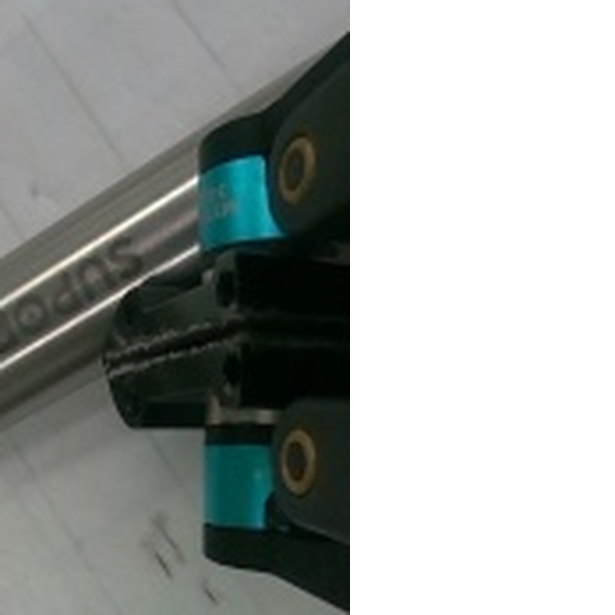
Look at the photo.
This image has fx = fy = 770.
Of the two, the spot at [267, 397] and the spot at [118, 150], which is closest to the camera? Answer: the spot at [267, 397]
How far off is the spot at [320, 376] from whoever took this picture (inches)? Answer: approximately 3.0 inches
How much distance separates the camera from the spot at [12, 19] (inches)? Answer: approximately 5.1 inches
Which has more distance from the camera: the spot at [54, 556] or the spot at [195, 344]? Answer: the spot at [54, 556]
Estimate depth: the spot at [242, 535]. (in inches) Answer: approximately 3.1 inches
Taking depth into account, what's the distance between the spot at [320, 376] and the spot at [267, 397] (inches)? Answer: approximately 0.2 inches
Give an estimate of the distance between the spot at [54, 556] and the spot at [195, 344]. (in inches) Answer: approximately 2.1 inches
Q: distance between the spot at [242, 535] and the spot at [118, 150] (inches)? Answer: approximately 2.6 inches
